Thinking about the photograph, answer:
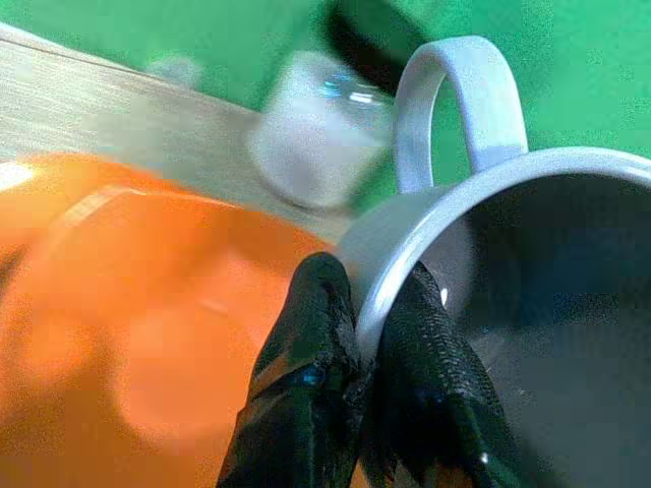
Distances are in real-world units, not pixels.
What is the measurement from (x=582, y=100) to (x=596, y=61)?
0.020m

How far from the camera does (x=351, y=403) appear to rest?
0.199ft

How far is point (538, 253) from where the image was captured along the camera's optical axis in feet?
0.413

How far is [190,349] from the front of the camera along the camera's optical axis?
0.239 m

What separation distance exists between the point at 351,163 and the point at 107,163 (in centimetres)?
17.5

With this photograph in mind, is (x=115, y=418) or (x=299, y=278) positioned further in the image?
(x=115, y=418)

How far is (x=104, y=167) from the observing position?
27.1cm

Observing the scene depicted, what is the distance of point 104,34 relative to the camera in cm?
33.3

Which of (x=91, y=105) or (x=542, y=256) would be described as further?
(x=91, y=105)

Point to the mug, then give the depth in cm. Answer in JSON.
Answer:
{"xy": [479, 234], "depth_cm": 13.2}

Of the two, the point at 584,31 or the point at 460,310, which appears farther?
the point at 584,31

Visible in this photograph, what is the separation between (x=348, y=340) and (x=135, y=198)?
18.7cm

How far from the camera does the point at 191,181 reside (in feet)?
1.054

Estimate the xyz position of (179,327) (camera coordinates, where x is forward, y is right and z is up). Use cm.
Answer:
(24.2, -8.6, -5.2)

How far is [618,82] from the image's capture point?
20.2 cm

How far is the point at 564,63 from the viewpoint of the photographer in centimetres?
22.8

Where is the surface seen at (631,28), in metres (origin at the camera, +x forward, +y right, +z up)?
(0.201, 0.149, 0.103)

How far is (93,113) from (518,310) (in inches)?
12.49
